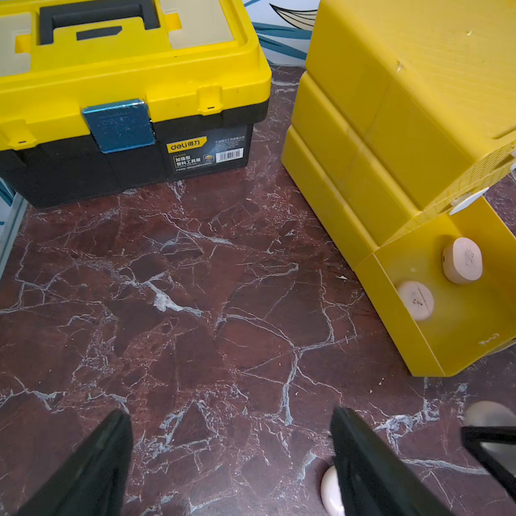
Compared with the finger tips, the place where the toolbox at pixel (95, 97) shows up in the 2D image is higher.
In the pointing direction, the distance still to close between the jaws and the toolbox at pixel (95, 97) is 27.3 cm.
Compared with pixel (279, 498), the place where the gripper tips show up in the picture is higher.
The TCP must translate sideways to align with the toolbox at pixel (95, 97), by 14.0 cm to the left.
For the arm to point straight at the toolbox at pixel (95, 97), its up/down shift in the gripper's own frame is 9.0 cm up.
